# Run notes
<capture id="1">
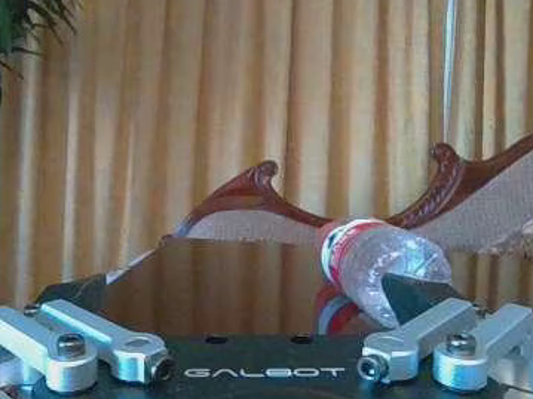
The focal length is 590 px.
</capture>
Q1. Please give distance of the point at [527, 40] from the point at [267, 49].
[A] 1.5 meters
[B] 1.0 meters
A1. B

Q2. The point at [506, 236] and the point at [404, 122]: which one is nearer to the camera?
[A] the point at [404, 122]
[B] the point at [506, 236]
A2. B

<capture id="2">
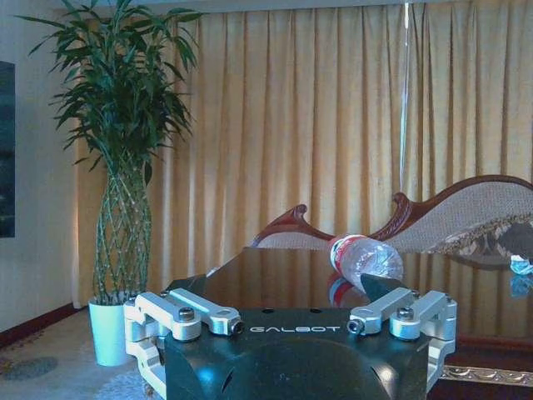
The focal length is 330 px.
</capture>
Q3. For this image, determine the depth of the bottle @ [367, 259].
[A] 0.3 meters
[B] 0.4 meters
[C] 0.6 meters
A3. B

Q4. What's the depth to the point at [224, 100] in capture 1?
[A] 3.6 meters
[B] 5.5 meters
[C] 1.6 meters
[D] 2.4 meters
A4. D

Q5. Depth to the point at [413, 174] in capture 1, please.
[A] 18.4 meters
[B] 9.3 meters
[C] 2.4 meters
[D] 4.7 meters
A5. C

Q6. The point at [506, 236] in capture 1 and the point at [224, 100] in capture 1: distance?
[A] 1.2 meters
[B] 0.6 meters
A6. A

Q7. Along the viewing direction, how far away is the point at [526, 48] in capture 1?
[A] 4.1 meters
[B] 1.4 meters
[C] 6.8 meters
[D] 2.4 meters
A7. D

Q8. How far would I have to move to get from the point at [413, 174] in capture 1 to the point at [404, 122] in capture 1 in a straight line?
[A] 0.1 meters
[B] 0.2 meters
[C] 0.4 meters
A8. B

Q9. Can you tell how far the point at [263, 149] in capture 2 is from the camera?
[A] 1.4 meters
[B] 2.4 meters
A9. B

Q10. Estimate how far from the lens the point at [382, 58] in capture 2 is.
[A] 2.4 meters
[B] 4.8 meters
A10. A

